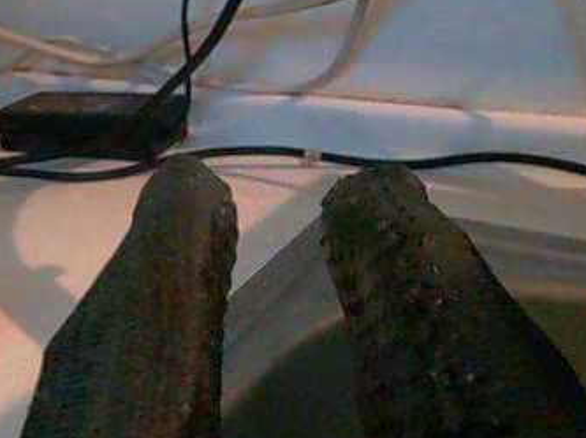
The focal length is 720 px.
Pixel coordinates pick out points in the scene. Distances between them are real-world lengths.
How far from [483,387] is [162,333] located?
2.9 cm

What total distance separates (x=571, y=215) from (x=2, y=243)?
11.23 inches

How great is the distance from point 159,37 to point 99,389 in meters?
0.418

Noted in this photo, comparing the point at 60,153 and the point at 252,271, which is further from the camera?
the point at 60,153

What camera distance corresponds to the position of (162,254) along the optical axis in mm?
77

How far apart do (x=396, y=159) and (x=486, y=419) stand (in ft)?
1.154

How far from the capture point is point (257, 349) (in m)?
0.277

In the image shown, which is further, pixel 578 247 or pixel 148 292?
pixel 578 247

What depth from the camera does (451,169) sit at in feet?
1.294

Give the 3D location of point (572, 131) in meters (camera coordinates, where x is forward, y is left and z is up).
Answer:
(0.365, -0.140, 0.045)

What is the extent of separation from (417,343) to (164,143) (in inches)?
15.72

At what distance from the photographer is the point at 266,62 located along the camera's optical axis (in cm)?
43.1

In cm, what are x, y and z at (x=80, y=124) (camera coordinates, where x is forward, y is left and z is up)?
(46.0, 14.3, 6.3)

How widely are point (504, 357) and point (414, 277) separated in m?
0.014

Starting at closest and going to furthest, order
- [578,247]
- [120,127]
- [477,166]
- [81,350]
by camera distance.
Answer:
1. [81,350]
2. [578,247]
3. [477,166]
4. [120,127]

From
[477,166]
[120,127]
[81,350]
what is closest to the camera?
[81,350]

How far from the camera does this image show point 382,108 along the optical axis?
40.8 centimetres

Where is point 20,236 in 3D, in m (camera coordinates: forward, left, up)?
(0.370, 0.146, -0.009)

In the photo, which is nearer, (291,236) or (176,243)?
(176,243)

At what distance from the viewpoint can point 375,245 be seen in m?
0.087

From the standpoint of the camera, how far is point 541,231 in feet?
1.124

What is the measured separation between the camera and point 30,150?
0.479 metres

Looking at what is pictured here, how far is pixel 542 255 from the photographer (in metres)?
0.325
